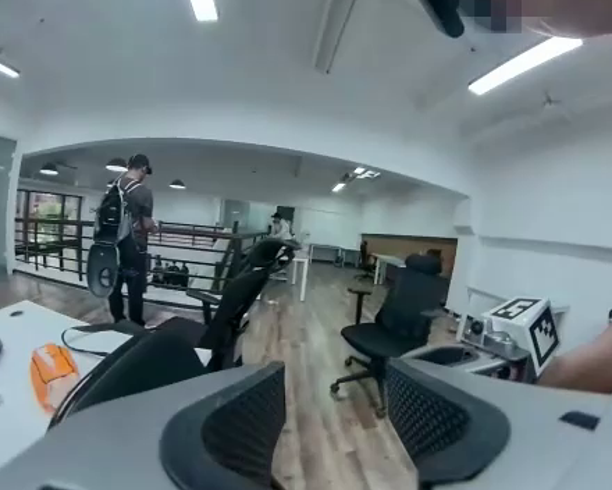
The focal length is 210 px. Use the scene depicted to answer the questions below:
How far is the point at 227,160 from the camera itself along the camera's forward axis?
5.293 m

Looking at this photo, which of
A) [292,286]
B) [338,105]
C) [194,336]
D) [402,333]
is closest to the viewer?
[194,336]

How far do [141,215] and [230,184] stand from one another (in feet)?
13.423

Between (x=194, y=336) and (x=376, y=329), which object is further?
(x=376, y=329)

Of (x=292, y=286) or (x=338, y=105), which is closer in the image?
(x=338, y=105)

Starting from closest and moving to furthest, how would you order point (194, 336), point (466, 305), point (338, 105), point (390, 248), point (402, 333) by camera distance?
point (194, 336)
point (402, 333)
point (466, 305)
point (338, 105)
point (390, 248)

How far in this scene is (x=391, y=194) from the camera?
5694 mm

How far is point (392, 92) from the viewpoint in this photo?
8.791ft

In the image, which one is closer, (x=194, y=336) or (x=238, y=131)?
(x=194, y=336)

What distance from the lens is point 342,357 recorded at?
1.790 m

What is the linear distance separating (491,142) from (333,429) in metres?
4.467

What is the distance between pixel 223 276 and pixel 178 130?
2.023m

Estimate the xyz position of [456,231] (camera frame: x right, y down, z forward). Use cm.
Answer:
(279.3, -29.5, 332.2)

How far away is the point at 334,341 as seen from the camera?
2093 mm

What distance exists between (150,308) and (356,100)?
151.37 inches

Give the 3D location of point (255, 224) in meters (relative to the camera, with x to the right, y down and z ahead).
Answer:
(-1.379, -0.553, 5.701)

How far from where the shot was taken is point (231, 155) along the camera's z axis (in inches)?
208.28

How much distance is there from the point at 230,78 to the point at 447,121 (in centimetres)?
339.3

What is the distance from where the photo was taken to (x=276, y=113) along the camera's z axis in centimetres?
253.0

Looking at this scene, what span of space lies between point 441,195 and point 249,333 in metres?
4.379

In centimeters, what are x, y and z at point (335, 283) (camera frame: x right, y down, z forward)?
(70.8, 91.6, 491.5)

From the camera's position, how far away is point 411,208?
16.138 ft

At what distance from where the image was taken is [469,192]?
2903mm
